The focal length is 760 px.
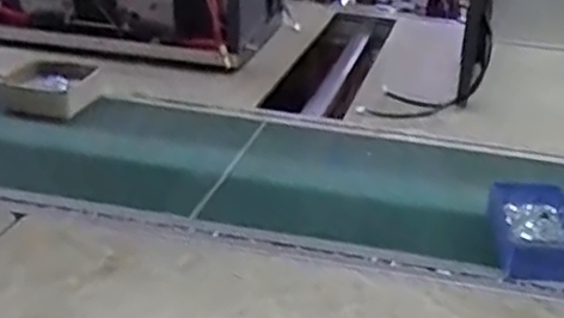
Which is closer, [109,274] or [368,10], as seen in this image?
[109,274]

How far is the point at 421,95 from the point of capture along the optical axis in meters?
1.289

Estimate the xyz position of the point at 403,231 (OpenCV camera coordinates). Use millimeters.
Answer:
(156, 93, 966)

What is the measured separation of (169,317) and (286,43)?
0.879 metres

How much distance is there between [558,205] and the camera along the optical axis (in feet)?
2.959

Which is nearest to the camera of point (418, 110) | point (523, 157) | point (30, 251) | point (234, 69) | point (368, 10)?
point (30, 251)

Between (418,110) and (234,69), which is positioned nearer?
(418,110)

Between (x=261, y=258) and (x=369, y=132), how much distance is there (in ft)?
1.188

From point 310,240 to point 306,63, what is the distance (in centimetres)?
95.9

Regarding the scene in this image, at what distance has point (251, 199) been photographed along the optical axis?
0.965m

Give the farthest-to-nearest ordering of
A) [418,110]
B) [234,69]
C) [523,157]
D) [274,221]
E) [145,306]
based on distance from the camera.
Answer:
[234,69]
[418,110]
[523,157]
[274,221]
[145,306]

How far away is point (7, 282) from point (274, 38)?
0.841 metres

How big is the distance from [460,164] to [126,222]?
473mm

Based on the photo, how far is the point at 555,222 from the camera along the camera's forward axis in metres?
0.893

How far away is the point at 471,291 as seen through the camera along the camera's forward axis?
0.812 m

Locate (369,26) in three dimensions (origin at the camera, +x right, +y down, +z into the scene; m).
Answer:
(0.212, -0.316, 1.820)

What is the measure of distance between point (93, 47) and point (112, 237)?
2.017ft

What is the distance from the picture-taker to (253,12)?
1.407m

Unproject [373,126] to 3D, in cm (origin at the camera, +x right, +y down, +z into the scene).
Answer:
(14.2, -5.1, 116.8)

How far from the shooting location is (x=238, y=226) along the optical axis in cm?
91.6

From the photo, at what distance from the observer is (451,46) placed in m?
1.439

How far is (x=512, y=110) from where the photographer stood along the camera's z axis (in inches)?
49.18

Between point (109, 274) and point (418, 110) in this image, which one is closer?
point (109, 274)
